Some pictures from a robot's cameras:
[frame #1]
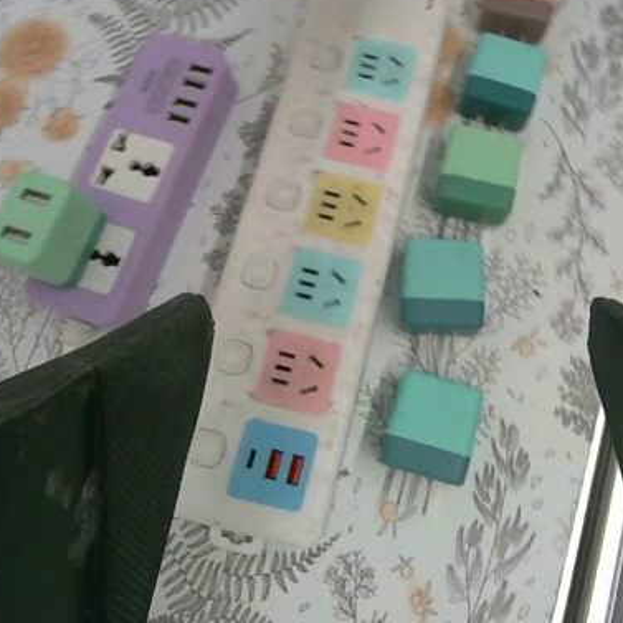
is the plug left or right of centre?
left

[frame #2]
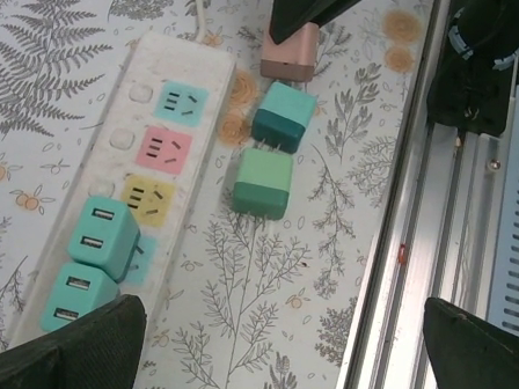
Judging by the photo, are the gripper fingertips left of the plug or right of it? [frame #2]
right

